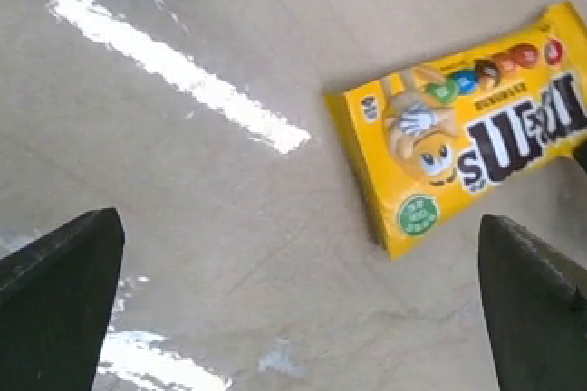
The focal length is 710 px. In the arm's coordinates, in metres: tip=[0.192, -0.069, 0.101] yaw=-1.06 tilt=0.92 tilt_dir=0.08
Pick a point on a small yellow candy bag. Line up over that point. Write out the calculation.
Small yellow candy bag: pixel (435, 133)
Going straight down, the gripper lands at: (163, 181)
Offset right in the picture ≈ 0.097 m
Offset up in the picture ≈ 0.014 m
Picture right, in the arm's axes = (cos(yaw), sin(yaw)) = (cos(-1.06), sin(-1.06)) = (0.489, -0.872)
Picture up, in the arm's axes = (-sin(yaw), cos(yaw)) = (0.872, 0.489)
Move = offset right × picture right + offset up × picture up = 0.097 × (0.489, -0.872) + 0.014 × (0.872, 0.489) = (0.060, -0.078) m
New position = tip + move = (0.192, -0.069) + (0.060, -0.078) = (0.252, -0.147) m
Distance to move = √(0.060² + (-0.078)²) = 0.098 m
Lined up to begin with (within 0.02 m)? 0.098 ≥ 0.02, so no
